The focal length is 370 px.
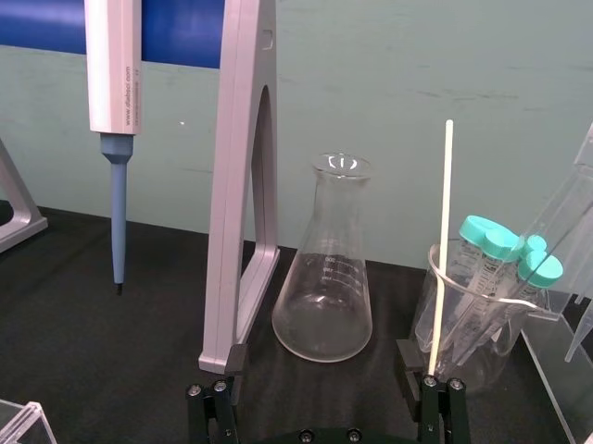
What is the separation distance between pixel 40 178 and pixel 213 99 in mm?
464

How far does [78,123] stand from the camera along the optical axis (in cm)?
70.6

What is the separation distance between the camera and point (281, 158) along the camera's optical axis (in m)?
0.649

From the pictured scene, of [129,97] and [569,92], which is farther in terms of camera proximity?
[569,92]

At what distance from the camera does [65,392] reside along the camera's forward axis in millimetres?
248

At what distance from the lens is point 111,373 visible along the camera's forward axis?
0.264m

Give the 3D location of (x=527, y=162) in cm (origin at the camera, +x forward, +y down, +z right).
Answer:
(57.6, -10.5, 36.2)

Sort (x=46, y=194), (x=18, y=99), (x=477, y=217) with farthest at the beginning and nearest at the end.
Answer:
(x=46, y=194)
(x=18, y=99)
(x=477, y=217)

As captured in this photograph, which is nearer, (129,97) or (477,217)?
(129,97)

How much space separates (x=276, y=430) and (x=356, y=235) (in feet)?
0.459

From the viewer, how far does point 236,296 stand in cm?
25.1

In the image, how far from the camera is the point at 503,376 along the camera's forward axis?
0.287 m

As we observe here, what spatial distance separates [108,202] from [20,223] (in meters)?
0.402

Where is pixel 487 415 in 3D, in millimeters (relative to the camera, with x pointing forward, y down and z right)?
(256, 133, 133)

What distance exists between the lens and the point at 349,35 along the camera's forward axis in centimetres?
53.9

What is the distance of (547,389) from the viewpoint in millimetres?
278

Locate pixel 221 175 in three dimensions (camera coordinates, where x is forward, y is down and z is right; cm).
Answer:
(23.0, -3.3, -4.9)

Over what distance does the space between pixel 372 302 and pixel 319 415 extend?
0.435ft

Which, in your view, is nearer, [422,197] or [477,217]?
[477,217]

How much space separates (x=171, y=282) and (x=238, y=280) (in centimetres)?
14.2

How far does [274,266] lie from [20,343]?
0.727ft

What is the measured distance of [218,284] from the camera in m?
0.247

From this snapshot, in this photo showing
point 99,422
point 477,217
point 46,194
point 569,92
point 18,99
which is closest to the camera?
point 99,422
